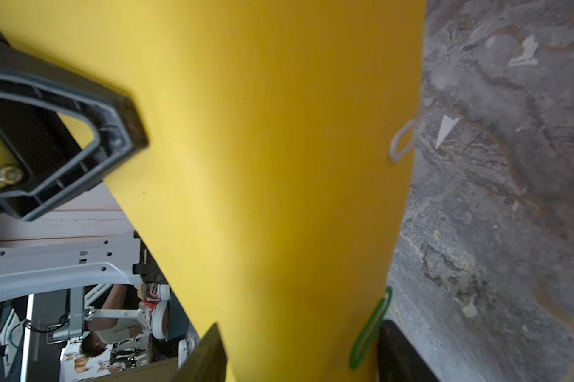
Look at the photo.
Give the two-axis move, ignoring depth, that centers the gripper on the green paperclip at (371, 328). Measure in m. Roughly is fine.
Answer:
Right 0.02m, up 0.01m
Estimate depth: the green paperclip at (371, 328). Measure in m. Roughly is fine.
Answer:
0.09m
